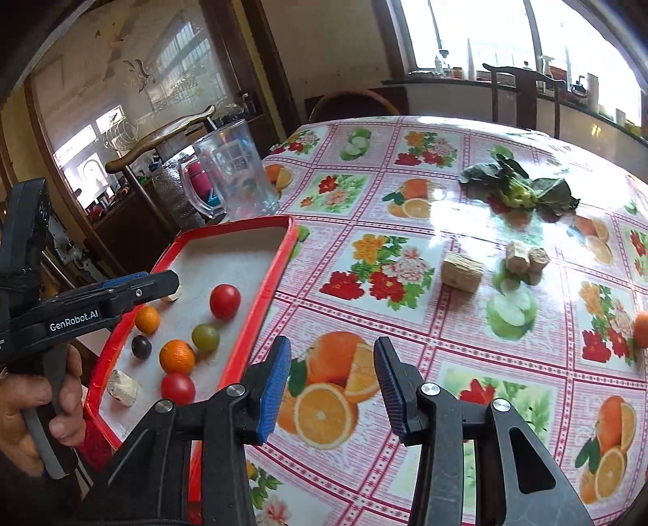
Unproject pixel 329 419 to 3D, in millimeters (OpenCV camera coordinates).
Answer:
(0, 94, 148)

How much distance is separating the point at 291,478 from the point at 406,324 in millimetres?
141

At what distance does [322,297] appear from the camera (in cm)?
22.4

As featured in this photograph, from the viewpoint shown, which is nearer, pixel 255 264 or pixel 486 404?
pixel 486 404

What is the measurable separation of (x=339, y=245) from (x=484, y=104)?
1.398 metres

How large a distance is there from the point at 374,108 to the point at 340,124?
4.108 feet

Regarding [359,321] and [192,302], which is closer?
[359,321]

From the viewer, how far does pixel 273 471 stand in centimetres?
12.8

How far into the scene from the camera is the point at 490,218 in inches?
9.30

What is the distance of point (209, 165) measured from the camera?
0.912 ft

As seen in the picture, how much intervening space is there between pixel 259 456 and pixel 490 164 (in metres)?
0.428

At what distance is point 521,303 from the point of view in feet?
0.535

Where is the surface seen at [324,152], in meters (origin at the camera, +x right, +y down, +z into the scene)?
(-0.009, -0.224, 0.403)

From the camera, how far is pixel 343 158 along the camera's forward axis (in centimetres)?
38.2

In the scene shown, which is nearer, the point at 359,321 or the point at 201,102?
the point at 359,321

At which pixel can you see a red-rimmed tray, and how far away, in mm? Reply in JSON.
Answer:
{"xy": [275, 283], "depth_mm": 233}

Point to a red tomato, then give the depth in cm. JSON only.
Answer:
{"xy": [225, 302], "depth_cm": 21.7}

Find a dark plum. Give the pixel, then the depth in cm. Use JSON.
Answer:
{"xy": [141, 346], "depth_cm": 21.1}

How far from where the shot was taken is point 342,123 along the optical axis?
417 millimetres

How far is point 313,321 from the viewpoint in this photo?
0.208m
